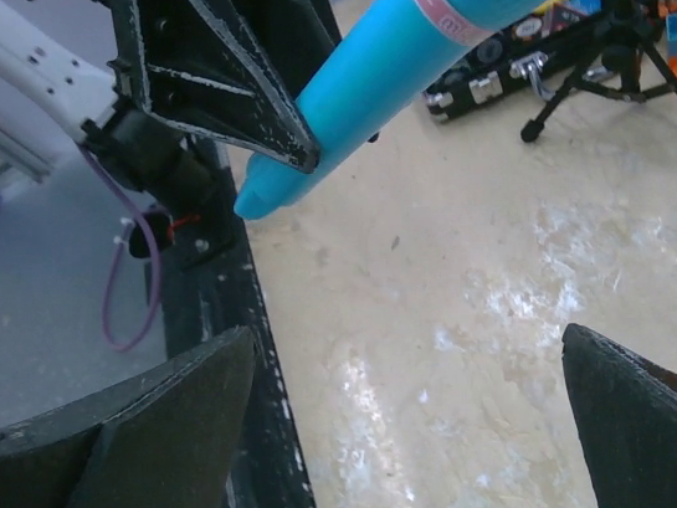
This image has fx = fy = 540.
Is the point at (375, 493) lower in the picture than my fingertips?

yes

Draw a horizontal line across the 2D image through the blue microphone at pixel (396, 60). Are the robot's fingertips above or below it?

below

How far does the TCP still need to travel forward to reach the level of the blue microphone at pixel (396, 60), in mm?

90 mm

